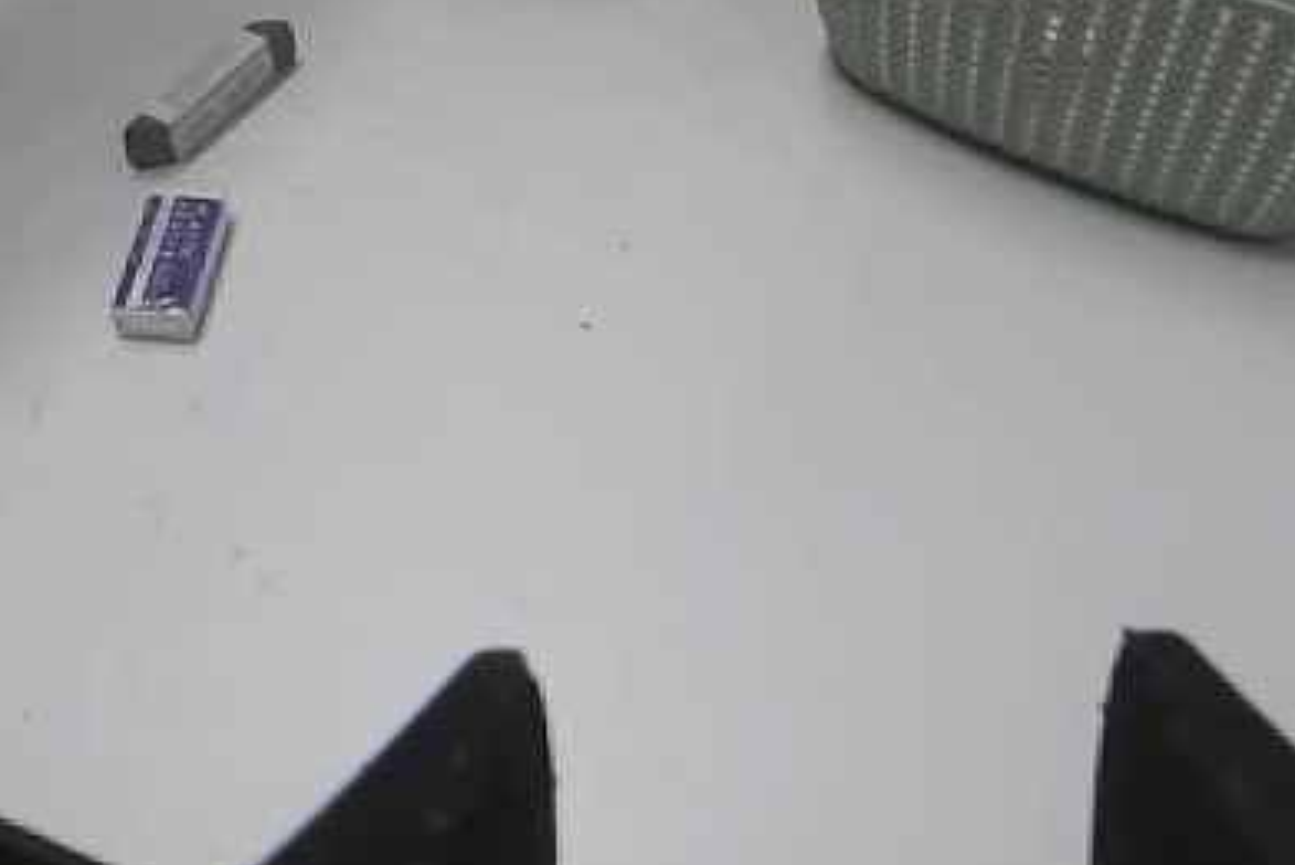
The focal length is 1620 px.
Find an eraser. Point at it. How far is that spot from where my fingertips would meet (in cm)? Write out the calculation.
Where the fingertips would meet: pixel (835, 771), depth ≈ 12.1 cm
Eraser: pixel (170, 263), depth ≈ 43.6 cm
Forward = object depth − fingertip depth = 43.6 − 12.1 = 31.5 cm
Right of the fingertips ≈ -18.0 cm
Down from the fingertips ≈ -7.0 cm
Distance = √(forward² + right² + down²) = √(31.5² + (-18.0)² + (-7.0)²) = 36.9 cm
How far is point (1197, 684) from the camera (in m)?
0.109
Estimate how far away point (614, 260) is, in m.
0.468
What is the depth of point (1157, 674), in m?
0.111
